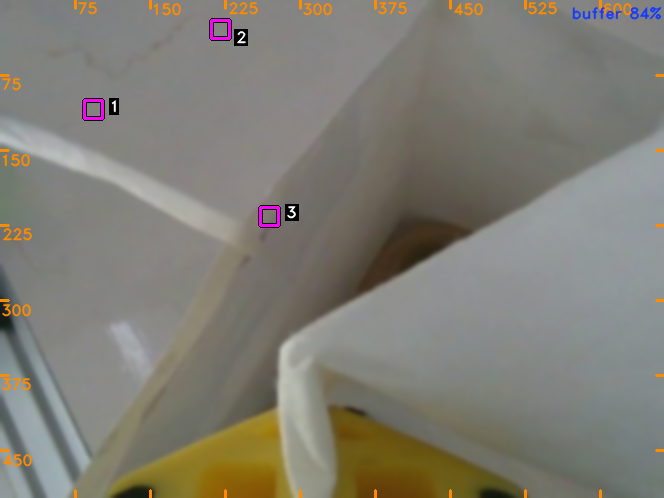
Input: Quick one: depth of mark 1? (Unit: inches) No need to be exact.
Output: That's 16 in.
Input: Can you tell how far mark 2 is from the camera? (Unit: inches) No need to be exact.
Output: The camera is 16 in from mark 2.
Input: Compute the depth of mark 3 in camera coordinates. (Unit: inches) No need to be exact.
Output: Maybe 4 in.
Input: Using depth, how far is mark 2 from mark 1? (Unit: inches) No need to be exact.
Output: 5 in
